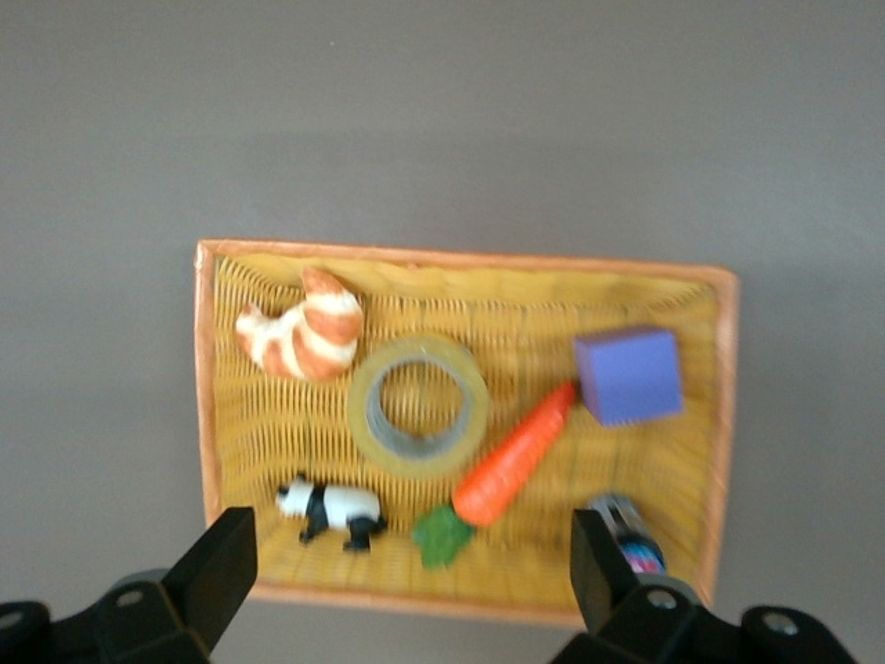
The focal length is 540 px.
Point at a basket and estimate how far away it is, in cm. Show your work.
Location: (517, 310)
Edge pixels: (199, 421), (729, 450)
Apparent size = √((729 − 199)² + (450 − 421)²) = 531 px
True size ≈ 40.1 cm
Distance = focal length × true size ÷ apparent size = 540 × 40.1 ÷ 531 = 40.8 cm
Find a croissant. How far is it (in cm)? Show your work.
Location: (309, 345)
Edge pixels: (255, 363), (356, 300)
Apparent size = √((356 − 255)² + (363 − 300)²) = 119 px
True size ≈ 9.7 cm
Distance = focal length × true size ÷ apparent size = 540 × 9.7 ÷ 119 = 44.0 cm
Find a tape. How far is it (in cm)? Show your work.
Location: (407, 455)
Edge pixels: (347, 406), (488, 406)
Apparent size = 488 − 347 = 141 px
True size ≈ 11.0 cm
Distance = focal length × true size ÷ apparent size = 540 × 11.0 ÷ 141 = 42.1 cm
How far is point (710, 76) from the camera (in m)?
0.422
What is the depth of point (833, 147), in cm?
42.4
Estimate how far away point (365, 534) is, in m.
0.455
